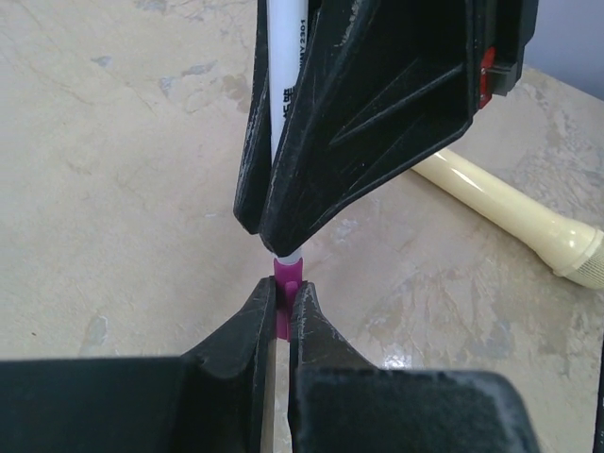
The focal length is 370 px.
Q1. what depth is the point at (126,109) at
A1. 13.3 in

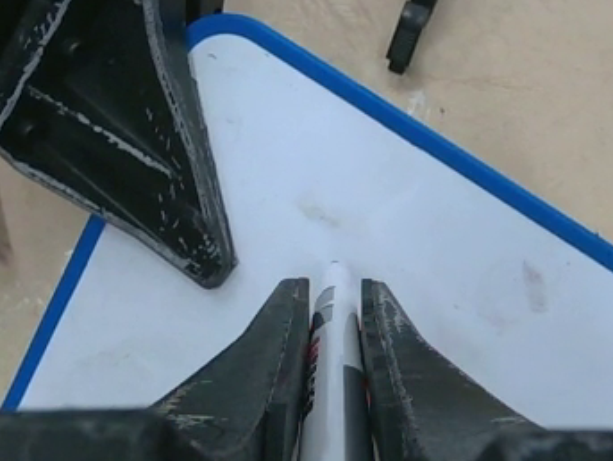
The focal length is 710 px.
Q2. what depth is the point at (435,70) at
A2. 14.7 in

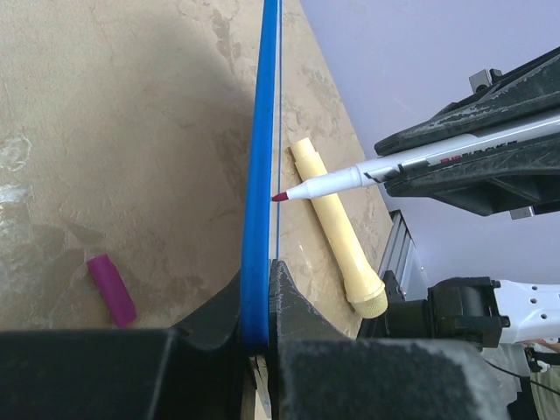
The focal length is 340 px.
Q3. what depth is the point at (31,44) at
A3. 7.7 in

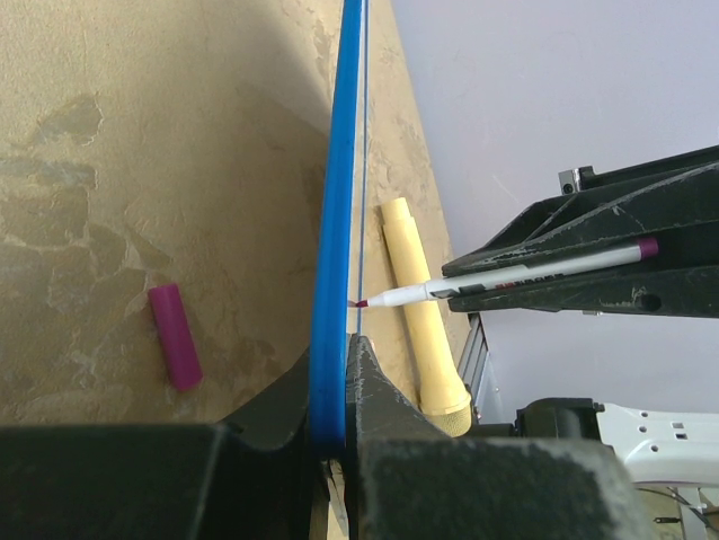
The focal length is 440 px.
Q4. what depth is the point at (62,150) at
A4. 6.0 in

